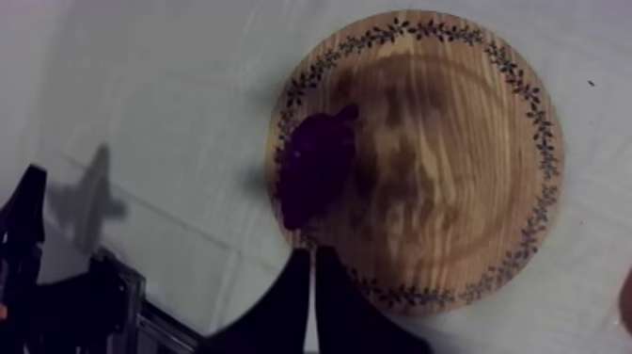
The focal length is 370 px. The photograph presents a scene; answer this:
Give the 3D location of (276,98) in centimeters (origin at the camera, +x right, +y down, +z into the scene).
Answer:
(-5.5, -8.9, 39.4)

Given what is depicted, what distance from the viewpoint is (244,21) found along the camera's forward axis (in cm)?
40.2

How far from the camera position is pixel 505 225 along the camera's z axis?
33.1 centimetres

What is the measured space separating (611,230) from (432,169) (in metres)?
0.223

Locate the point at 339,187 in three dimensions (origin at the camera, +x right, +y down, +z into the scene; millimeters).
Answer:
(14, 9, 366)

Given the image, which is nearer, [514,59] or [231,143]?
[514,59]

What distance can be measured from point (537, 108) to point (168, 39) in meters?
0.452

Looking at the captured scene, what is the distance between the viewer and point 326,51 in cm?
37.0

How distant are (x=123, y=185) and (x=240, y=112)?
0.205 meters

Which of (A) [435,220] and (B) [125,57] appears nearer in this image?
(A) [435,220]

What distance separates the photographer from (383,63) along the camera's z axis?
0.361 meters

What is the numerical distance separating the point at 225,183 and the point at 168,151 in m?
0.093

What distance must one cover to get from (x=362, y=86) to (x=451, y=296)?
234 millimetres

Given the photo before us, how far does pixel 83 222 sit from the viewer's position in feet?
1.551

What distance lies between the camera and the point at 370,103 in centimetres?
36.7

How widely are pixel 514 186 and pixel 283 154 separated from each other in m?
0.240

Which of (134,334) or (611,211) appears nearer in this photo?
(611,211)

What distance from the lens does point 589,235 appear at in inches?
12.41

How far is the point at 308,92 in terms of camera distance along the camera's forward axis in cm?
37.7

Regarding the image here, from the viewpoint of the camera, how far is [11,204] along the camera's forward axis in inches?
11.06

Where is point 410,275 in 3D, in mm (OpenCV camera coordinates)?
(86, 97, 355)
